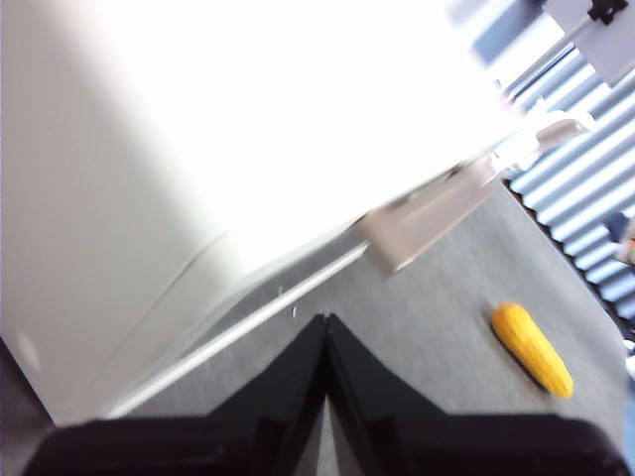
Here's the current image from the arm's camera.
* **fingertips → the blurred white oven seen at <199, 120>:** 7.2cm.
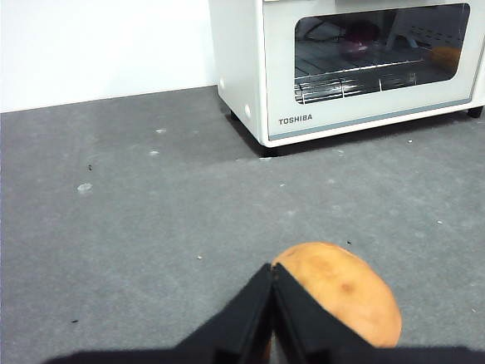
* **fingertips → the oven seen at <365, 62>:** 37.8cm.
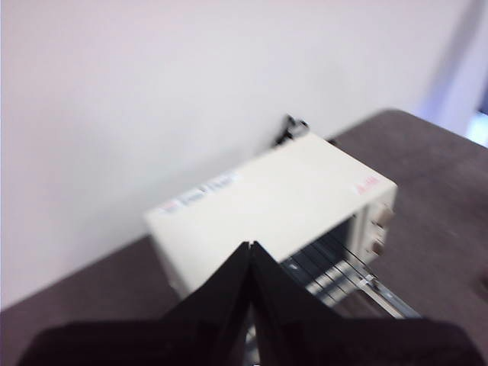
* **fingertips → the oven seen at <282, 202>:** 41.8cm.
